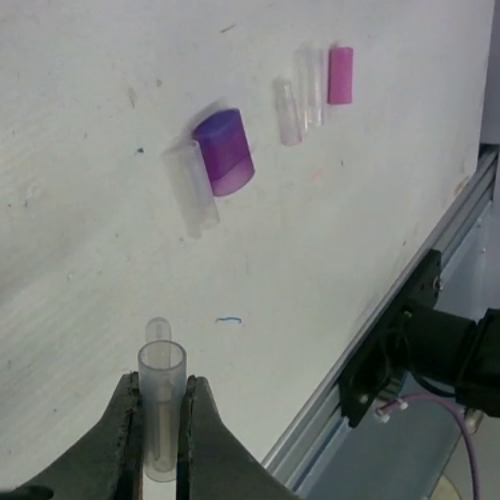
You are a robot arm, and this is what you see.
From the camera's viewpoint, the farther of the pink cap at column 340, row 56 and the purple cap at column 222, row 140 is the pink cap.
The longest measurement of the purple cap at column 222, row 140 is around 34 millimetres.
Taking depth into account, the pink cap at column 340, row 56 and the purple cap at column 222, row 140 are 119 millimetres apart.
